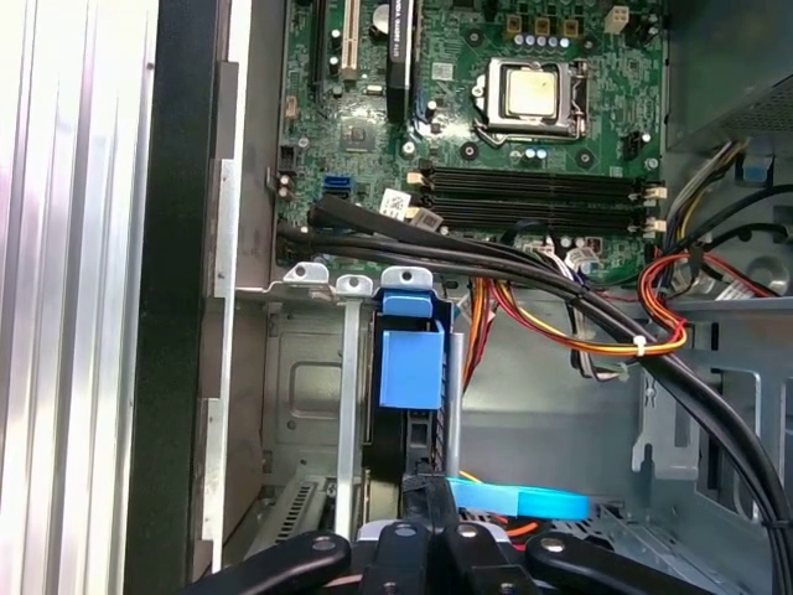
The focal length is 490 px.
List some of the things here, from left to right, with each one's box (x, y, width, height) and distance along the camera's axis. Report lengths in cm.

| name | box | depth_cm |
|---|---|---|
| green motherboard | [278, 0, 386, 281] | 31.1 |
| black cable bundle | [279, 197, 514, 398] | 23.9 |
| blue plastic strip | [380, 322, 65, 88] | 16.7 |
| blue plastic strip | [382, 290, 50, 29] | 16.3 |
| blue plastic strip | [449, 477, 141, 44] | 15.7 |
| red and yellow wire | [463, 278, 29, 109] | 25.4 |
| red and yellow wire | [486, 254, 286, 103] | 24.4 |

